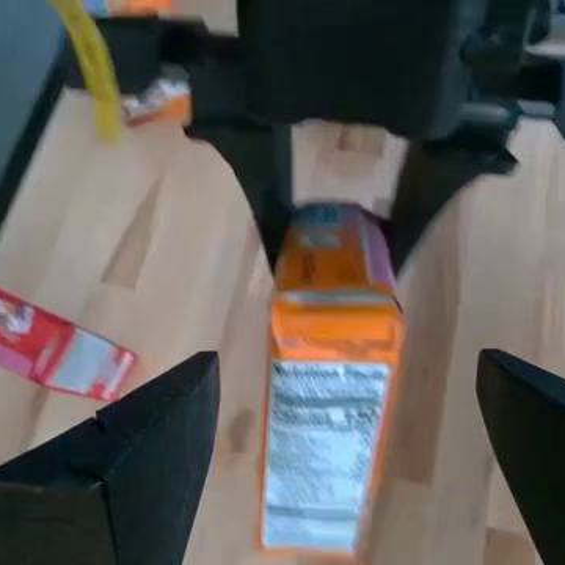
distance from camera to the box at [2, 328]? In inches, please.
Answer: Approx. 11.6 in.
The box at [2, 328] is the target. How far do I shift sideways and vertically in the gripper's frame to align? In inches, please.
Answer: 7.4 in left, 2.9 in down.
